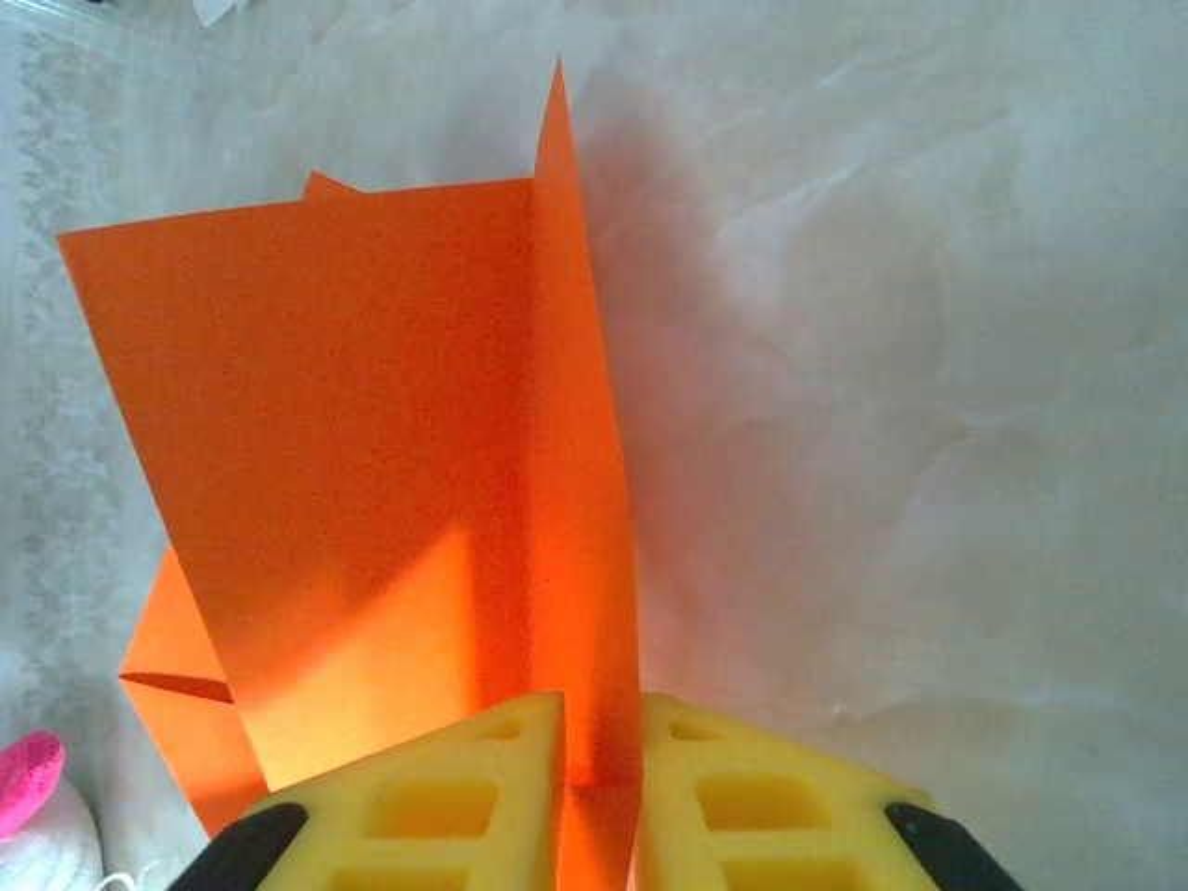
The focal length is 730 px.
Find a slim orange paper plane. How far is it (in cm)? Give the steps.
Pixel: (361, 381)
Opposite edges: (170, 538), (622, 473)
Size in pixels = √((622 - 170)² + (538 - 473)²) = 457 px
Real size ≈ 5.8 cm
Distance = focal length × real size / size in pixels = 730 × 5.8 / 457 = 9.3 cm
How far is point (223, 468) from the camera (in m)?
0.09
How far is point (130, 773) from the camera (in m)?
0.28
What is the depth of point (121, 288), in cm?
8.7
